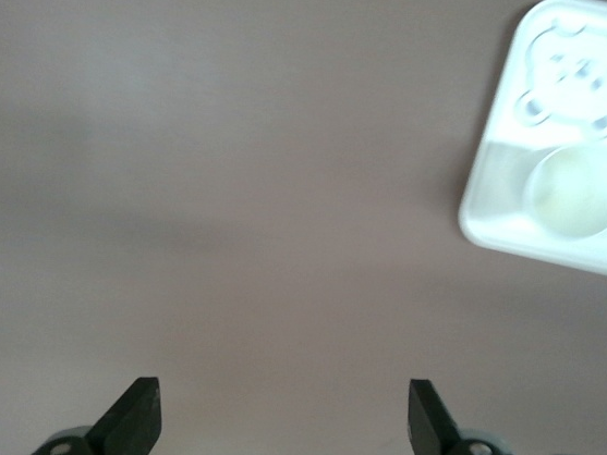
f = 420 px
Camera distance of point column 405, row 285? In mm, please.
~433 millimeters

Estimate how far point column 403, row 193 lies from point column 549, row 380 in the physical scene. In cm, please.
~26.1 centimeters

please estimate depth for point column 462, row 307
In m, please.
~0.432 meters

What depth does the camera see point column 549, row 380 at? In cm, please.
~44.1 centimeters

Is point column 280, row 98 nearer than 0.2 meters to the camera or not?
no

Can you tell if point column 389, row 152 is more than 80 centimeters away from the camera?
no

